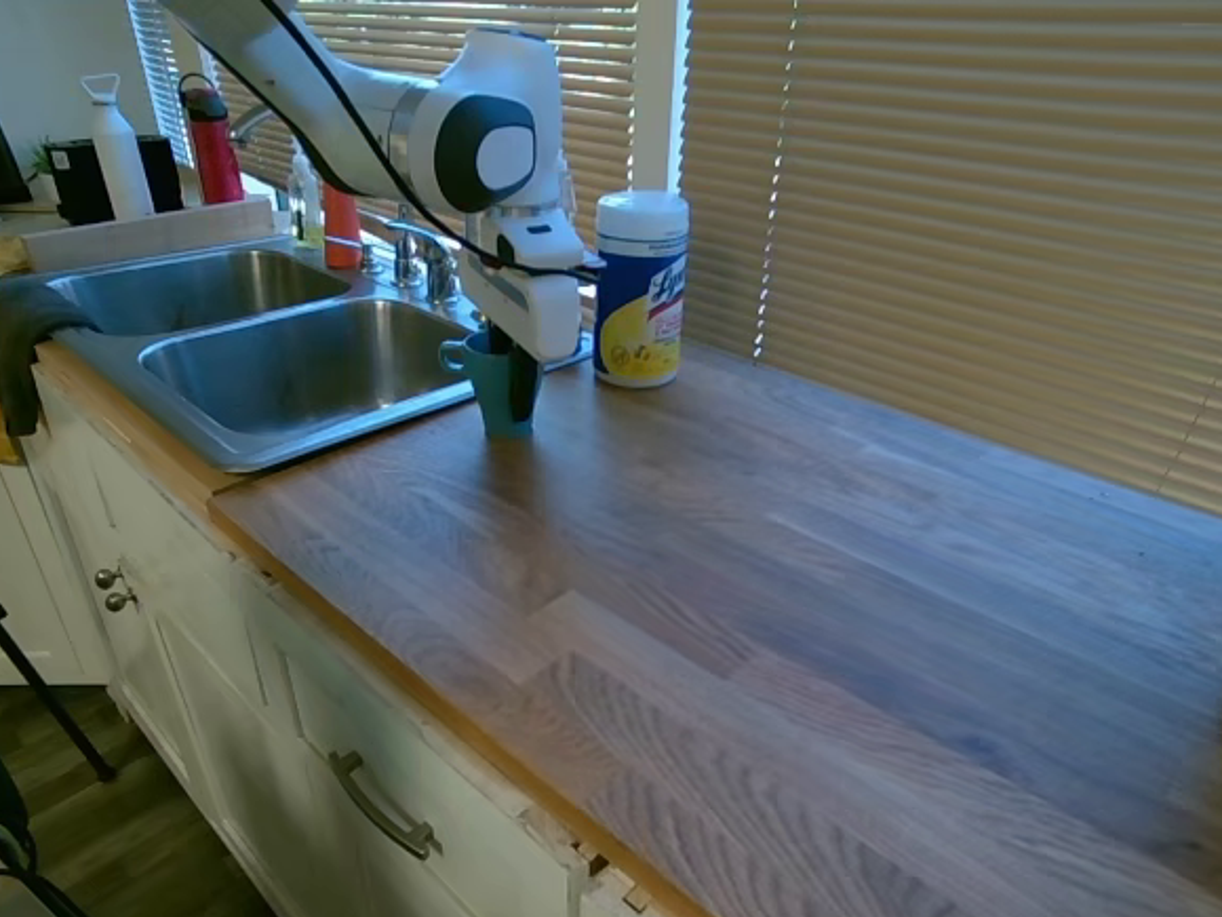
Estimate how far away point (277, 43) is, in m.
0.57
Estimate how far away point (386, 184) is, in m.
0.64
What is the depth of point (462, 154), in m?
0.60
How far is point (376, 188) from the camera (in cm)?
65.8
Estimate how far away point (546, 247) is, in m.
0.69
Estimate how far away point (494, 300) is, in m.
0.79
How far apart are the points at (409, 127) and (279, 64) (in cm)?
9.5
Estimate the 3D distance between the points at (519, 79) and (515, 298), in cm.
18.0
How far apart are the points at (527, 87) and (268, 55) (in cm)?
19.2
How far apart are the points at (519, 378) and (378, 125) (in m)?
0.26
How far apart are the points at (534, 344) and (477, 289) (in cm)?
13.5
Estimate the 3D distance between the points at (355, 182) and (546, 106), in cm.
16.6
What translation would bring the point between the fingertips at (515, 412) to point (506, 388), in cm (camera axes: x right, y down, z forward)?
-0.9, -2.4, 0.1
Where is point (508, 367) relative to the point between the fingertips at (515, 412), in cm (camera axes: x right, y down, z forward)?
-0.6, -4.4, -1.1
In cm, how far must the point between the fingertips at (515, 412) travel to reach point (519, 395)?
5.0
